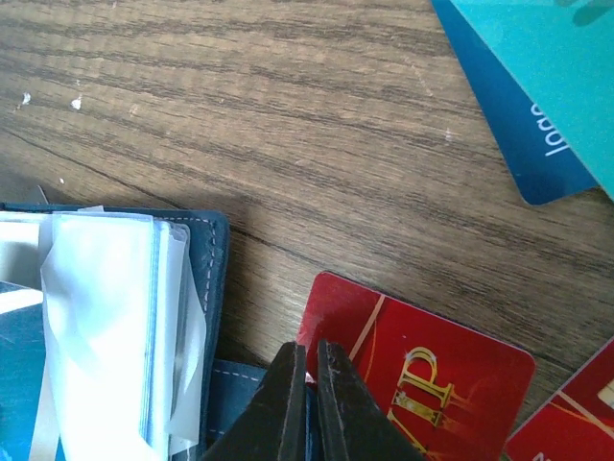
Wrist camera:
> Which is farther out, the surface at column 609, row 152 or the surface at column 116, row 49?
The surface at column 116, row 49 is farther.
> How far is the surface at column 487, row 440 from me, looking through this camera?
That's 83 millimetres.
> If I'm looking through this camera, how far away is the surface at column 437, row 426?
Around 86 millimetres.
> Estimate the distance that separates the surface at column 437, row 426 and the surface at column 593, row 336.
roughly 38 millimetres
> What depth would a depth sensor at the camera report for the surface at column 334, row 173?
Depth: 99 millimetres.
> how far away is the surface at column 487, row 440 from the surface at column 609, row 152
Roughly 66 millimetres.
